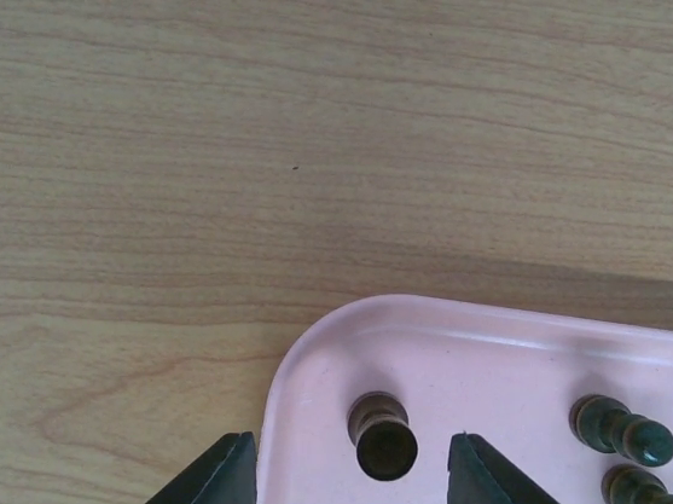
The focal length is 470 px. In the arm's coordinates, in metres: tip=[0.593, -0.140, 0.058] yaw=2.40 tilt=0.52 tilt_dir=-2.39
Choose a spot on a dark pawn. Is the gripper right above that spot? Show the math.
Dark pawn: at (603, 423)
Going straight down, the gripper lands at: (352, 453)
Gap right in the picture ~ 0.066 m
Gap up in the picture ~ 0.003 m
Picture right, in the arm's axes = (cos(yaw), sin(yaw)) = (cos(2.40), sin(2.40)) = (-0.737, 0.675)
Picture up, in the arm's axes = (-sin(yaw), cos(yaw)) = (-0.675, -0.737)
Move = gap right * picture right + gap up * picture up = 0.066 * (-0.737, 0.675) + 0.003 * (-0.675, -0.737) = (-0.051, 0.042) m
Target = tip + move = (0.593, -0.140) + (-0.051, 0.042) = (0.542, -0.098) m
Distance to move = sqrt((-0.051)**2 + 0.042**2) = 0.066 m
Lined up (within 0.02 m)? 0.066 >= 0.02, so no
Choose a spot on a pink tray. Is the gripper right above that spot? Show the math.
Pink tray: at (495, 374)
Going straight down, the gripper lands at: (352, 453)
Gap right in the picture ~ 0.042 m
Gap up in the picture ~ 0.015 m
Picture right, in the arm's axes = (cos(yaw), sin(yaw)) = (cos(2.40), sin(2.40)) = (-0.737, 0.675)
Picture up, in the arm's axes = (-sin(yaw), cos(yaw)) = (-0.675, -0.737)
Move = gap right * picture right + gap up * picture up = 0.042 * (-0.737, 0.675) + 0.015 * (-0.675, -0.737) = (-0.041, 0.017) m
Target = tip + move = (0.593, -0.140) + (-0.041, 0.017) = (0.552, -0.123) m
Distance to move = sqrt((-0.041)**2 + 0.017**2) = 0.044 m
Lined up (within 0.02 m)? 0.044 >= 0.02, so no
